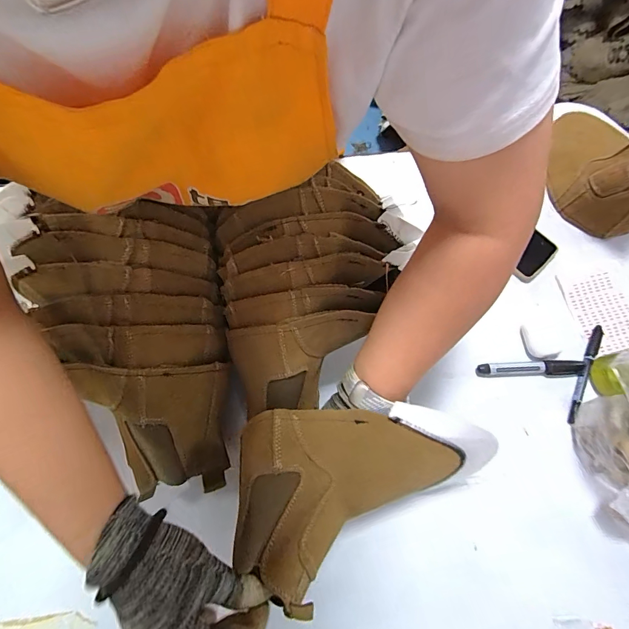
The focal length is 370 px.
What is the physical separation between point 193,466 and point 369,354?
0.717 feet

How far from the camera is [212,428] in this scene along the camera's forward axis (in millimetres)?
395

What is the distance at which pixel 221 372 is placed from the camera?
15.31 inches

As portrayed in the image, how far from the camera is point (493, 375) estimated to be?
1.582ft

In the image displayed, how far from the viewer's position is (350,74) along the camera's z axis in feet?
0.708

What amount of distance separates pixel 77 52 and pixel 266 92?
0.314 feet

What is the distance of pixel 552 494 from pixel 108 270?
0.563 m

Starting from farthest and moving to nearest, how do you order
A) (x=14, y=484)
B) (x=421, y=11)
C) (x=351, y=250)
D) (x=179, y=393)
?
(x=351, y=250)
(x=179, y=393)
(x=14, y=484)
(x=421, y=11)

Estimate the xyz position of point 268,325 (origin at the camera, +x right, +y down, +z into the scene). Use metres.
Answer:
(-0.045, 0.011, 0.359)

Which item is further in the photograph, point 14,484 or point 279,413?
point 279,413

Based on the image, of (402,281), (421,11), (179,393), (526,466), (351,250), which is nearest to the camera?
(421,11)

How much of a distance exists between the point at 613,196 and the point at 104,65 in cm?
61.4

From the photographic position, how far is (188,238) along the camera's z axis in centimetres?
39.7

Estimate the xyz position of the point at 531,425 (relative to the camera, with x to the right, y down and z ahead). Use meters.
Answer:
(0.280, 0.143, 0.471)

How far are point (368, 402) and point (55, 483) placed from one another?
0.249 metres

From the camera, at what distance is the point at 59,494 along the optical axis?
24.8cm

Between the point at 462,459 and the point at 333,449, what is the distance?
5.03 inches

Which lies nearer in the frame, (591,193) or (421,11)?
(421,11)

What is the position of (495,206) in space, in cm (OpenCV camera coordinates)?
(12.6, -7.6, 25.5)

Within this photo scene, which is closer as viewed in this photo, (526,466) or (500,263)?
(500,263)

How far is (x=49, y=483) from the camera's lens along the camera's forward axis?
248mm

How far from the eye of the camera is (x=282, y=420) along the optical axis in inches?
13.25

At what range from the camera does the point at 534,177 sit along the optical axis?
0.250 m
